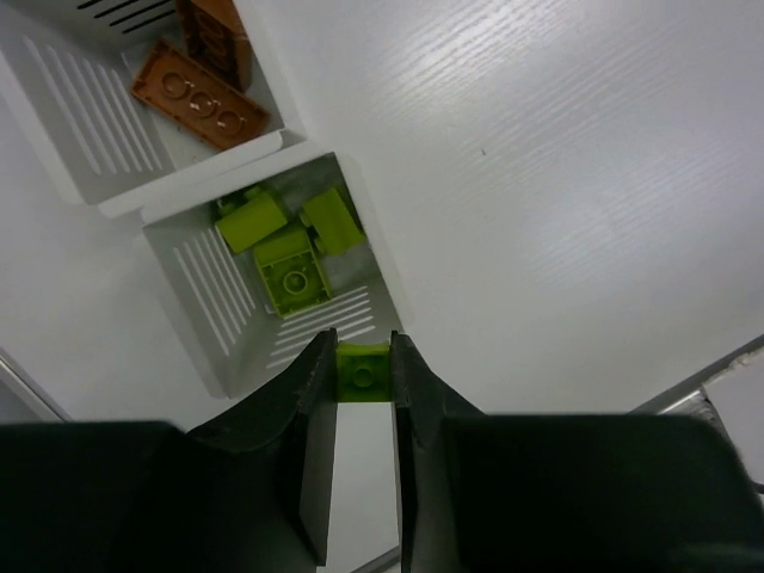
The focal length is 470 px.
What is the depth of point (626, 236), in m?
0.289
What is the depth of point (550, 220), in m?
0.282
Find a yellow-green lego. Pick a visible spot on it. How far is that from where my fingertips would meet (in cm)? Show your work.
Where the fingertips would meet: pixel (365, 345), depth ≈ 14.9 cm
Yellow-green lego: pixel (288, 263), depth ≈ 25.6 cm
Forward = object depth − fingertip depth = 25.6 − 14.9 = 10.7 cm
Right of the fingertips ≈ -4.7 cm
Down from the fingertips ≈ -3.2 cm
Total distance = √(forward² + right² + down²) = √(10.7² + (-4.7)² + (-3.2)²) = 12.1 cm
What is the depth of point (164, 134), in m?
0.250
